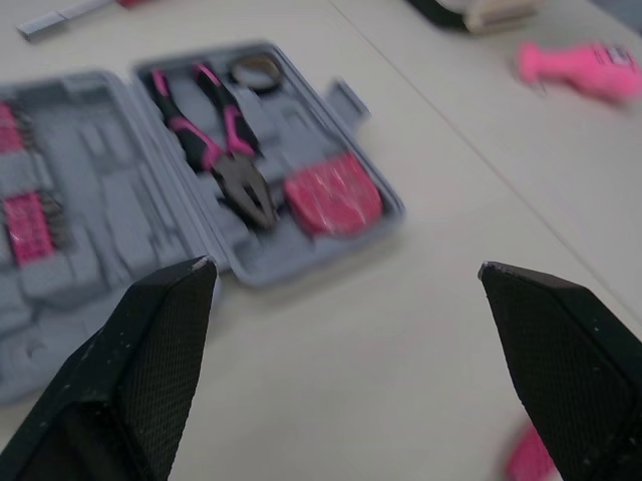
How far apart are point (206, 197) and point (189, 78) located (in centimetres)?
12.0

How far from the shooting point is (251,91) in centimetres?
29.8

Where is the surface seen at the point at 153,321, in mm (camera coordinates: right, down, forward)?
(-28, 13, 65)

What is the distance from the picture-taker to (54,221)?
21.5cm

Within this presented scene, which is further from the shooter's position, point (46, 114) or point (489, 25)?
point (489, 25)

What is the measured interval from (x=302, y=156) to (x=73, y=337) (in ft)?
0.57

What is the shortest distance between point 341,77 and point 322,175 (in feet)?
0.44

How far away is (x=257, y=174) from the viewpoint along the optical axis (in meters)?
0.25

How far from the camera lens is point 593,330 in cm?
6.4

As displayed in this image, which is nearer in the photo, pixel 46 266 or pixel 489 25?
pixel 46 266

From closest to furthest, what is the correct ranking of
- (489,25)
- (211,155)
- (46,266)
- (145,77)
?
(46,266) → (211,155) → (145,77) → (489,25)

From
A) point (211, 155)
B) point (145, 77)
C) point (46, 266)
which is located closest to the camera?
point (46, 266)

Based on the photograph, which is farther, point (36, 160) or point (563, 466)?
point (36, 160)

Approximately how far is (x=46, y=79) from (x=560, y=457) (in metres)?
0.33

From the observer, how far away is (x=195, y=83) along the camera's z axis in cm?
29.6

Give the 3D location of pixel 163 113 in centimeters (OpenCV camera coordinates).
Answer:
(-11.0, -9.0, 26.6)

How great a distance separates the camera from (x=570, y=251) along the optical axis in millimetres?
291

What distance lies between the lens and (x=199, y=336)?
0.09m

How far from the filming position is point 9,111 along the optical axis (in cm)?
24.6

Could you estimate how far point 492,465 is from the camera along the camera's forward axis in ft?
0.65

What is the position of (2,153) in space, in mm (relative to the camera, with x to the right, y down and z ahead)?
(-187, -53, 226)

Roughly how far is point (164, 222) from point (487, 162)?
256mm

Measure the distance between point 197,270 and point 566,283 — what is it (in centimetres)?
7.8
